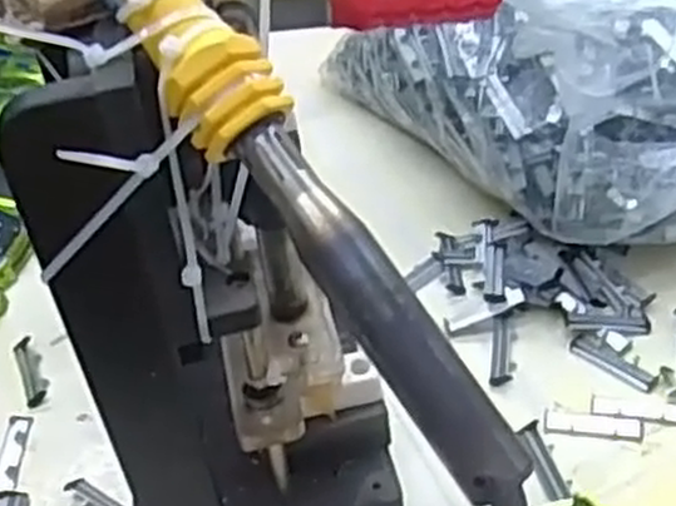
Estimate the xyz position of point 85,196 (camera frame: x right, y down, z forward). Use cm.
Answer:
(-7.0, -1.6, 26.5)

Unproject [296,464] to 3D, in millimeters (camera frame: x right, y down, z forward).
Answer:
(-17, 87, 408)

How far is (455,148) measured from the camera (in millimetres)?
520

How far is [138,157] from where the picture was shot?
0.844 ft

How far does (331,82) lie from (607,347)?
286 millimetres

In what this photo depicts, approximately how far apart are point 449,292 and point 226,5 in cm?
25.7

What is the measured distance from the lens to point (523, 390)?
1.500 ft

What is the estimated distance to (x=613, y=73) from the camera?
0.442 m

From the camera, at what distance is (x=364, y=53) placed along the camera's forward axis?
594 millimetres

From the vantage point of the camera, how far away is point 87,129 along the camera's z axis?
0.827ft

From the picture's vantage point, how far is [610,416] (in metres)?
0.443

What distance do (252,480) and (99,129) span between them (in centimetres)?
20.4

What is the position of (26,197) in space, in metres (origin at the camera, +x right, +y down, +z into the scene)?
(-0.085, -0.016, 0.263)

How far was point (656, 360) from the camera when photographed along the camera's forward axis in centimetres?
46.2

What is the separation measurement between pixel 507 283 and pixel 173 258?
0.798 ft

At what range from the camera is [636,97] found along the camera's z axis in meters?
0.482

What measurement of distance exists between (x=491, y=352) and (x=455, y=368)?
23.1 centimetres

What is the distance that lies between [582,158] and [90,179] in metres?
0.276
